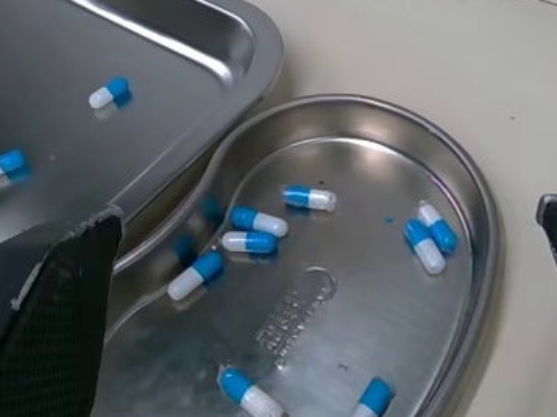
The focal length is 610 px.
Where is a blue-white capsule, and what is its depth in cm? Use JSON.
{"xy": [418, 239], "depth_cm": 21.4}
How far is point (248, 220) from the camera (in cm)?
22.6
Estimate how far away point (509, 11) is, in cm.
29.4
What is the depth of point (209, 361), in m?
0.198
